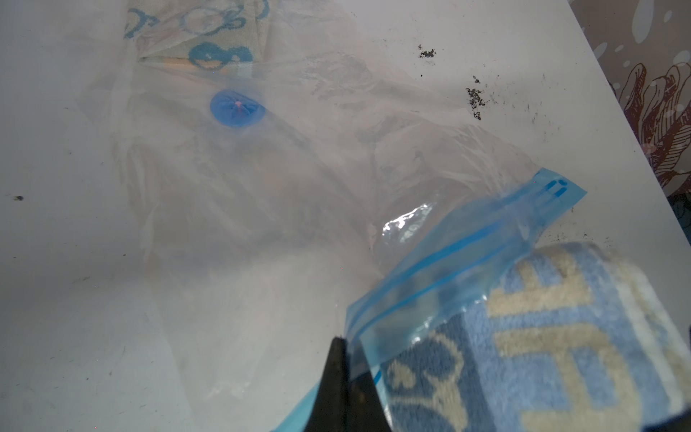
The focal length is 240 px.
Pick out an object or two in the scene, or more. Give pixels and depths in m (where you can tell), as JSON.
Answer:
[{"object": "patterned cloth", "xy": [202, 40], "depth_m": 0.276}, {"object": "lifted zip strip", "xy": [467, 239]}, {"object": "valve", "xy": [238, 108], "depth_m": 0.265}]

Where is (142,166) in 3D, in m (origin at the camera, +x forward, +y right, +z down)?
(0.232, -0.193, -0.041)

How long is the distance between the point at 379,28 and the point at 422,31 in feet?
0.22

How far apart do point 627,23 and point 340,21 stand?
52.3 cm

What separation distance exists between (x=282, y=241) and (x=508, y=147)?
0.32m

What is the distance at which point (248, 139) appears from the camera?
26.0cm

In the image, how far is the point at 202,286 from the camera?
0.22m

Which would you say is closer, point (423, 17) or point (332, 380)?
point (332, 380)

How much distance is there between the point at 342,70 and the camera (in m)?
0.31

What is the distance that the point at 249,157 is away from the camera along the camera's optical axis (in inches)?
10.04

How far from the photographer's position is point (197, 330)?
210mm

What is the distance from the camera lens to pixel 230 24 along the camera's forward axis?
0.948 ft

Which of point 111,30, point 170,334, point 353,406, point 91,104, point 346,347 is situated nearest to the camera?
point 353,406

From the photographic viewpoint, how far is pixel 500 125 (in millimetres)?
341

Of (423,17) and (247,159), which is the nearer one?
(247,159)

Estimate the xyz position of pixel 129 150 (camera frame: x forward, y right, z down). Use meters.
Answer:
(0.233, -0.207, -0.055)

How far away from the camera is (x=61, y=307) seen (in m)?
0.20

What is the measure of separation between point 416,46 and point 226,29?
24.9cm
